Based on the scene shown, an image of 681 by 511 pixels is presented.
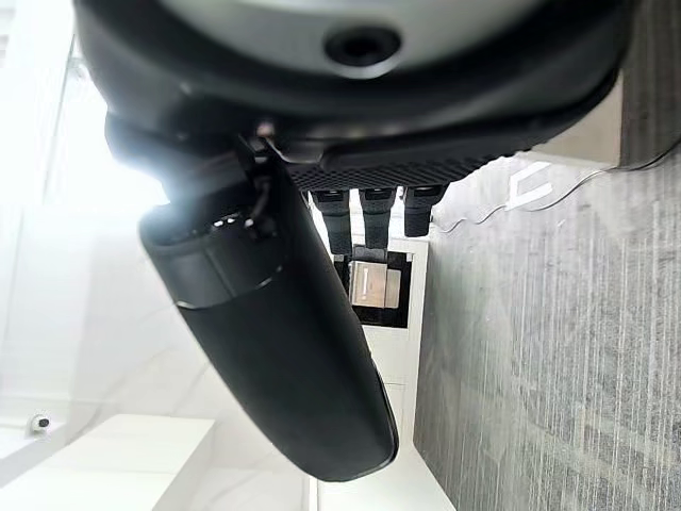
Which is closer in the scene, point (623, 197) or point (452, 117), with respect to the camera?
point (452, 117)

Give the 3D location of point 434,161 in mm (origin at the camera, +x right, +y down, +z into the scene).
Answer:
(20, -22, 66)

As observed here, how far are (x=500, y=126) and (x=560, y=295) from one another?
4.169 ft

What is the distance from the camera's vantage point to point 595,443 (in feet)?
2.988

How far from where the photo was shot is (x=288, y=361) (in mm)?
60

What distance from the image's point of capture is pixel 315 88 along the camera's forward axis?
0.049 metres

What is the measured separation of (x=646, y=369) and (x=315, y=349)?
1074 mm

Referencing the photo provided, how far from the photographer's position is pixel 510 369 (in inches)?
52.43

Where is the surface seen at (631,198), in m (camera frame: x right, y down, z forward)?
(0.781, -0.187, 0.854)

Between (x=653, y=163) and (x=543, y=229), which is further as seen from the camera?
(x=543, y=229)

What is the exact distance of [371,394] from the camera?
0.074 metres

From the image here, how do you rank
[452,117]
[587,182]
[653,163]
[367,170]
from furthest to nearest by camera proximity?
[587,182]
[653,163]
[367,170]
[452,117]

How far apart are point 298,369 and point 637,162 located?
1151 mm

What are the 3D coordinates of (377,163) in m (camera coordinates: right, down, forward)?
(0.008, -0.021, 0.066)

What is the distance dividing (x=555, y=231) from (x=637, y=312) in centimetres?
39.8

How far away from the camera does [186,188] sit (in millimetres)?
56

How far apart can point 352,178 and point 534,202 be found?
1406 millimetres

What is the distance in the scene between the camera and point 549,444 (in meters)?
1.085

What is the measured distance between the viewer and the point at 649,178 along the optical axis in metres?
0.805

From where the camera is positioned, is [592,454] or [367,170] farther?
[592,454]

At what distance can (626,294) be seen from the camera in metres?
0.853

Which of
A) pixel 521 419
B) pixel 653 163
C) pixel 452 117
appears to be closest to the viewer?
pixel 452 117

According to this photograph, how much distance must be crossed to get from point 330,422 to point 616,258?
1128 mm
